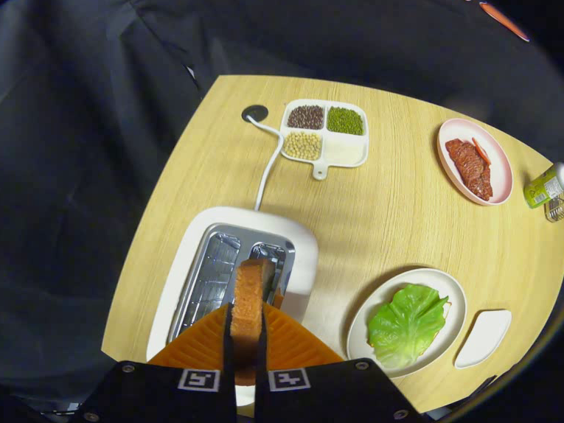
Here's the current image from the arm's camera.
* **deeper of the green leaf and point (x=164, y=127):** point (x=164, y=127)
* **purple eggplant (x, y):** not visible
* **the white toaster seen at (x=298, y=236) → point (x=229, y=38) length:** 758 millimetres
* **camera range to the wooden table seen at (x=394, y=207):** 368 millimetres
